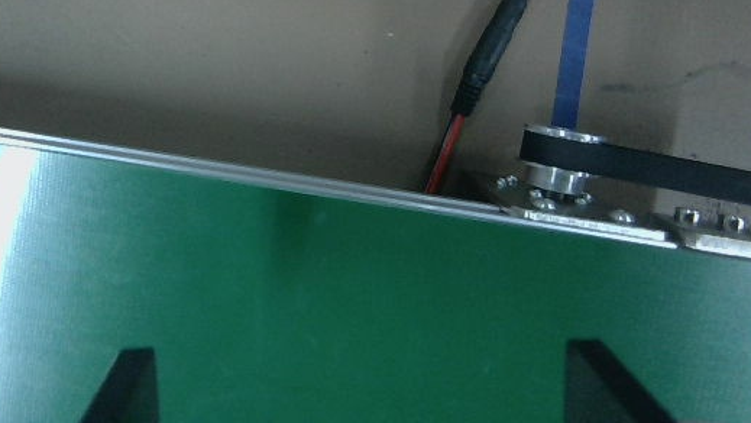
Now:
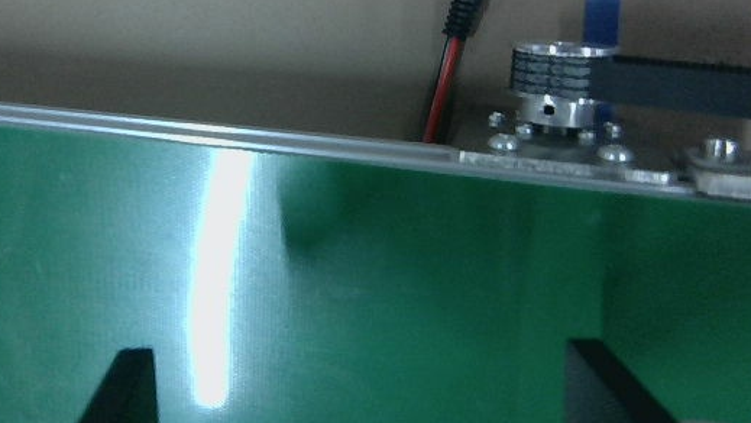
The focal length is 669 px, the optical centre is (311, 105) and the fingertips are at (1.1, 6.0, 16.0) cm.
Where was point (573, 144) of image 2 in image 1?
[578, 206]
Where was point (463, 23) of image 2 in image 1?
[469, 103]
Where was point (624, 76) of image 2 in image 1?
[617, 159]
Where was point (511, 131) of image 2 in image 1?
[527, 193]
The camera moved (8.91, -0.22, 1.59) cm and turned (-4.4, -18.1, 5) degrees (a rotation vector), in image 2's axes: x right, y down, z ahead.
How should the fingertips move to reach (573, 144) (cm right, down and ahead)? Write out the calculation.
Same point in image 1: (578, 206)
Lens distortion: small
Corrected for the turn = (578, 206) rotated by (4.4, 18.1, -5) degrees = (873, 130)
Parallax in x = 873 - 573 = 300 px
Pixels from centre = 873 - 311 = 562 px
Depth = (focal length * move right - pixels from centre * move ahead) / parallax = (669 * 8.91 - 562 * 1.59) / 300 = (5960.79 - 893.58) / 300 = 5067.21 / 300 = 16.9 cm
Right of the camera = (x - centre x) * depth / focal length = (573 - 311) * 16.9 / 669 = 6.6 cm
Down from the camera = (y - centre y) * depth / focal length = (144 - 105) * 16.9 / 669 = 1.0 cm
From the fingertips = (right, down, depth) - fingertips = (6.6, 1.0, 16.9) - (1.1, 6.0, 16.0) = (5.5, -5.0, 0.9) cm
Between the fingers? no
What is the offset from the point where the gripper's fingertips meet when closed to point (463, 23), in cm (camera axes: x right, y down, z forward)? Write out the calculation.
Same point in image 1: (469, 103)
Lens distortion: small
Corrected for the turn = (469, 103) rotated by (4.4, 18.1, -5) degrees = (717, 21)
Parallax in x = 717 - 463 = 254 px
Pixels from centre = 717 - 311 = 406 px
Depth = (focal length * move right - pixels from centre * move ahead) / parallax = (669 * 8.91 - 406 * 1.59) / 254 = (5960.79 - 645.54) / 254 = 5315.25 / 254 = 20.9 cm
Right of the camera = (x - centre x) * depth / focal length = (463 - 311) * 20.9 / 669 = 4.7 cm
Down from the camera = (y - centre y) * depth / focal length = (23 - 105) * 20.9 / 669 = -2.6 cm
From the fingertips = (right, down, depth) - fingertips = (4.7, -2.6, 20.9) - (1.1, 6.0, 16.0) = (3.6, -8.6, 4.9) cm
Between the fingers? no
